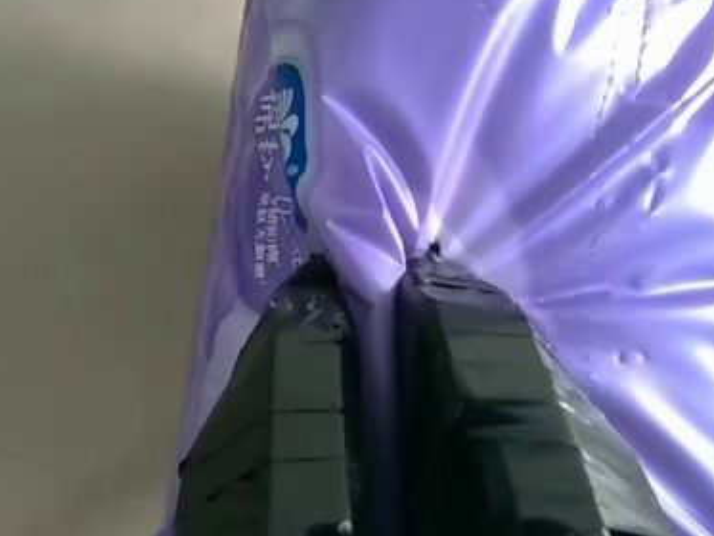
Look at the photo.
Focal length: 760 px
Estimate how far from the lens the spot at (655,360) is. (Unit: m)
0.120m.
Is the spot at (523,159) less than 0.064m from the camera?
No.
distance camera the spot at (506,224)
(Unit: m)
0.111m.
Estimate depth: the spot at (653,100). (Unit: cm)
12.7cm.
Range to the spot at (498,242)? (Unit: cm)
11.0cm.
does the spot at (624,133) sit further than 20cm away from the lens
No.
